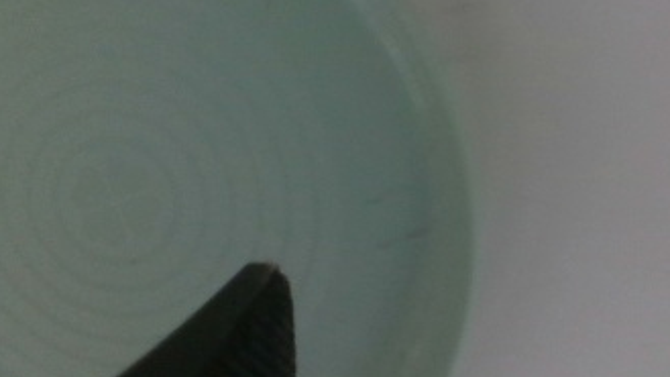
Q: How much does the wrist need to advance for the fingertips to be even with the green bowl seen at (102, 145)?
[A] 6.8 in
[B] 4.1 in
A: [B] 4.1 in
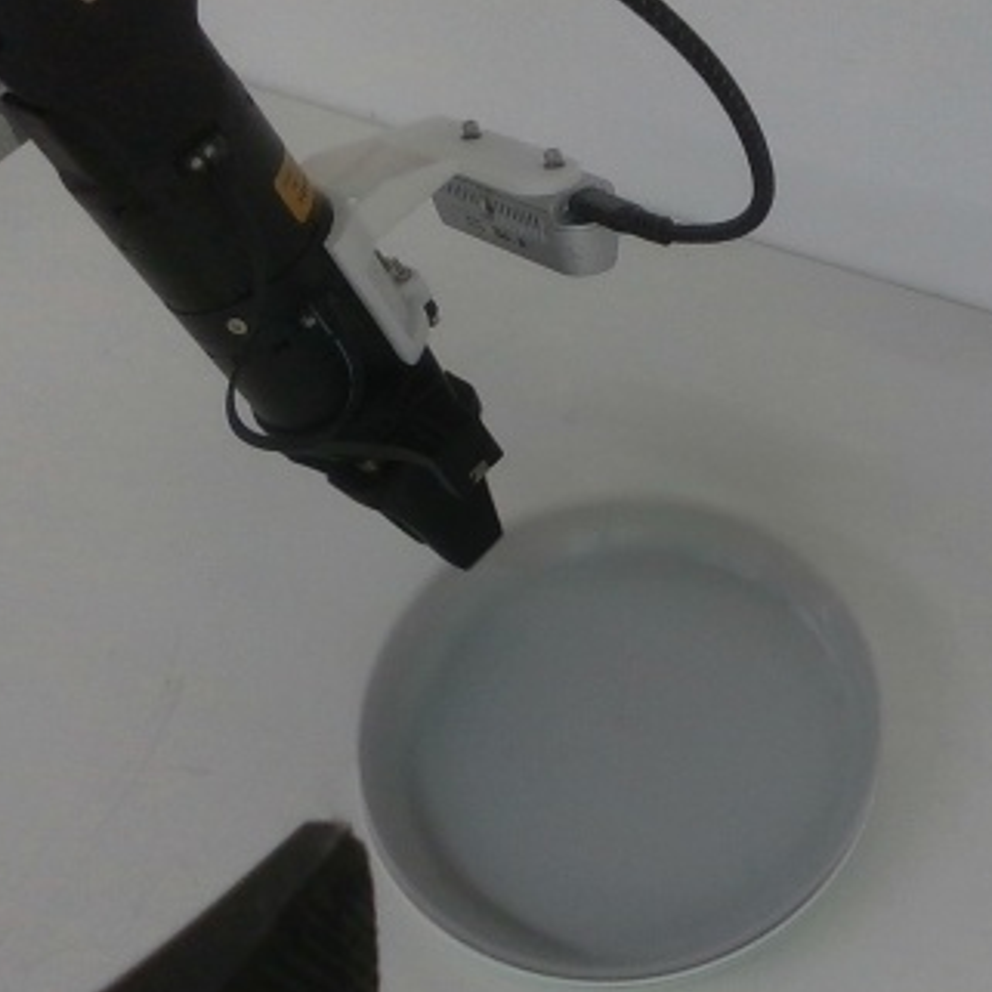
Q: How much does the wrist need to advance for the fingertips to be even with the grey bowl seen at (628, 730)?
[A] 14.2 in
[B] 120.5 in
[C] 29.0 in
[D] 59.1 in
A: [A] 14.2 in
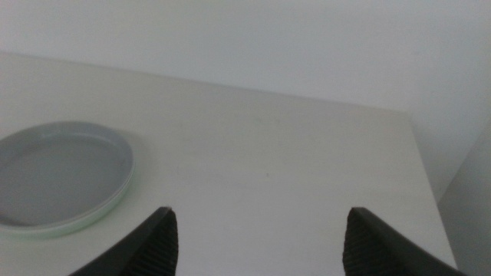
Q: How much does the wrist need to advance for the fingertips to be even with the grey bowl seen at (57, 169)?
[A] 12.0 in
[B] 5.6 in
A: [A] 12.0 in
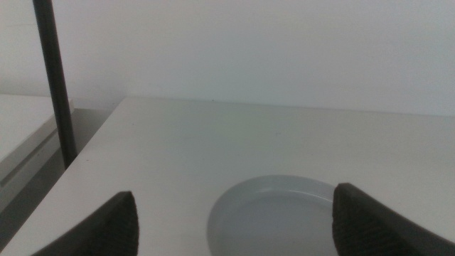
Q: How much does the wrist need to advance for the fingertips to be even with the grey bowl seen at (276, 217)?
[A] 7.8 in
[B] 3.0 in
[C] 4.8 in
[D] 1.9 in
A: [A] 7.8 in
